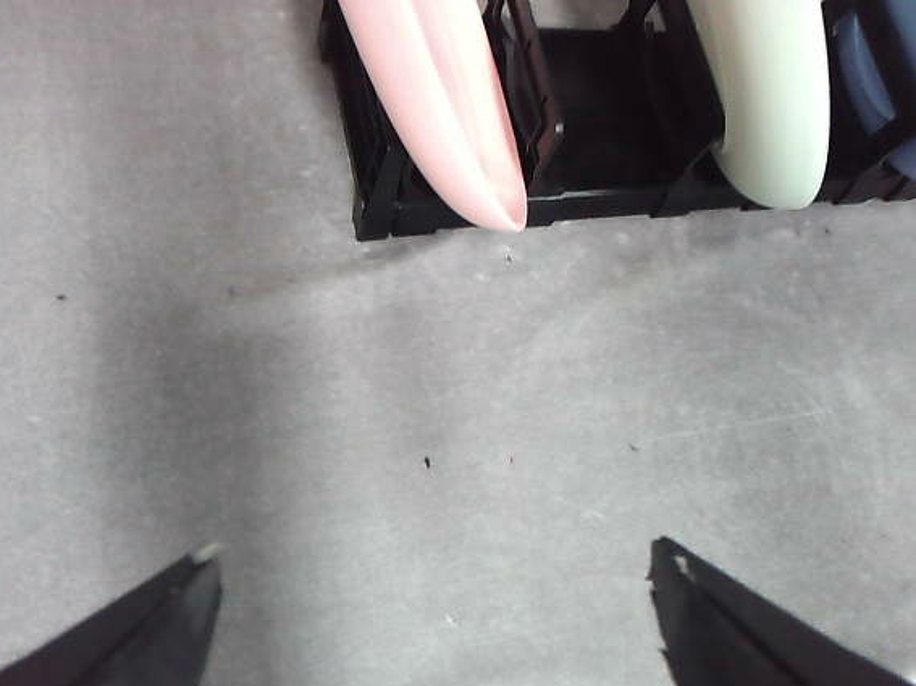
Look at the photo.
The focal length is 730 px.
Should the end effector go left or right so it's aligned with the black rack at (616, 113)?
Right.
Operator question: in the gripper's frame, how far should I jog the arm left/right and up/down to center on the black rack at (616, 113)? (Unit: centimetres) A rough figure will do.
Right 10cm, up 7cm.
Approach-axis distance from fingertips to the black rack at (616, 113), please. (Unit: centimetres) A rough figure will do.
34cm.
